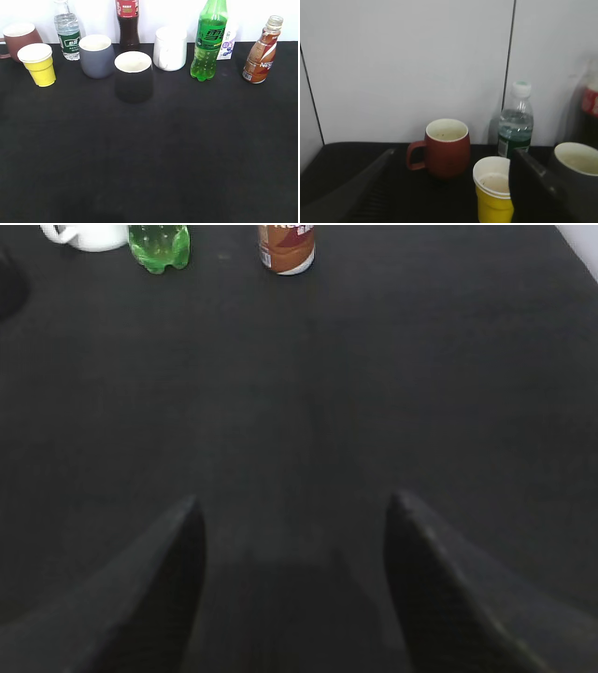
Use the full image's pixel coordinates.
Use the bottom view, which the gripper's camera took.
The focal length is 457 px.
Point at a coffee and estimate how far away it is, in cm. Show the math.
Pixel: (286, 246)
Edges: (259, 250), (314, 250)
Apparent span = 314 - 259 = 55 px
Real span ≈ 5.1 cm
Depth = focal length * real span / apparent span = 457 * 5.1 / 55 = 42.4 cm
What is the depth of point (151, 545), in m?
0.091
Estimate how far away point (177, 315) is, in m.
0.424
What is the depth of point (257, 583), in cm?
27.6
